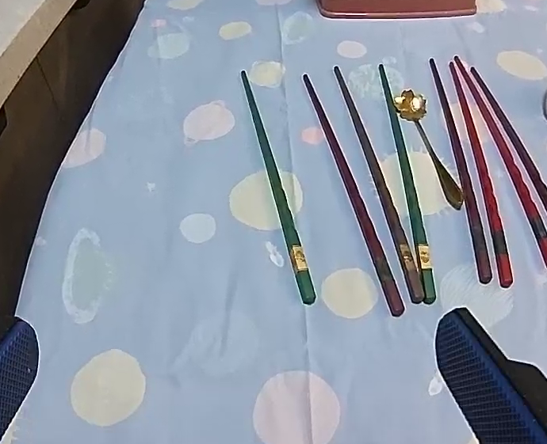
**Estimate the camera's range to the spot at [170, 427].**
0.246 m

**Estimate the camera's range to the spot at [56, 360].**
0.271 m

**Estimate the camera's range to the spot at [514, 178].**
0.337 m

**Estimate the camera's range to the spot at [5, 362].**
0.089 m

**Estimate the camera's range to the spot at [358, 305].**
0.287 m

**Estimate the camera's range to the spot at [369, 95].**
0.406 m

